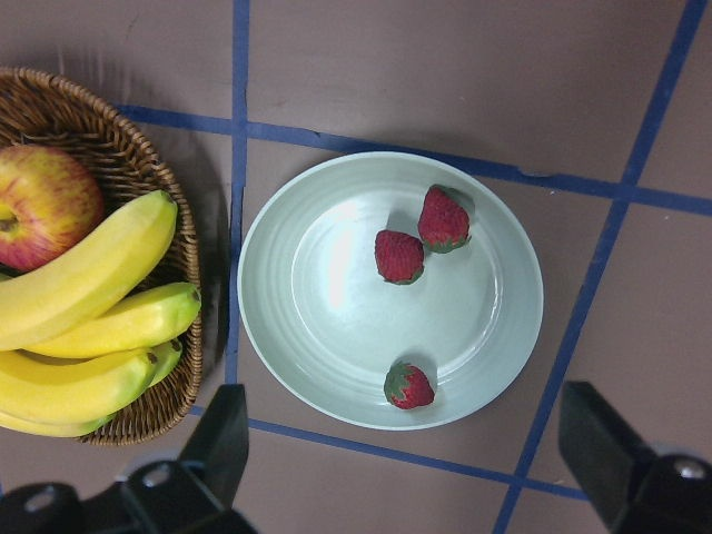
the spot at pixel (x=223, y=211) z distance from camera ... 35.1 cm.
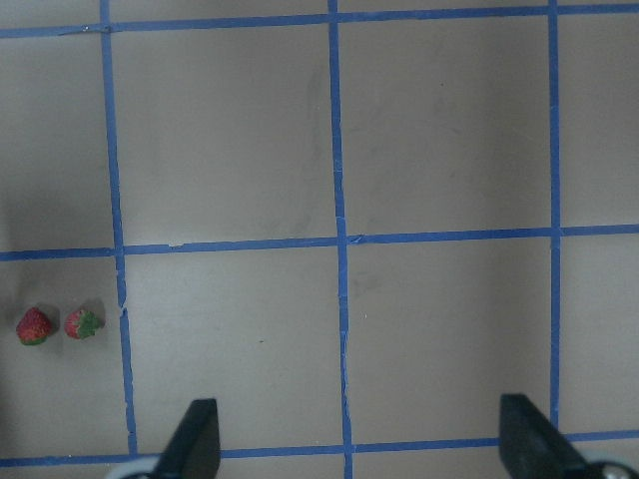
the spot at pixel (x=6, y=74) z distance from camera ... 48.8 cm.
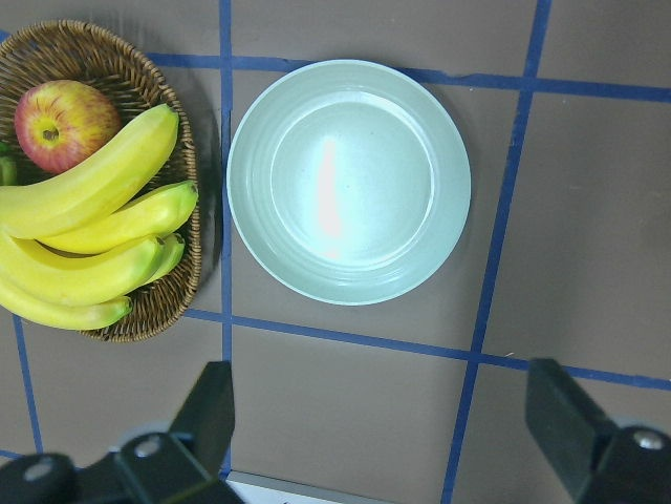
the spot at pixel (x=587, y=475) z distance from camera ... 9.3 cm.
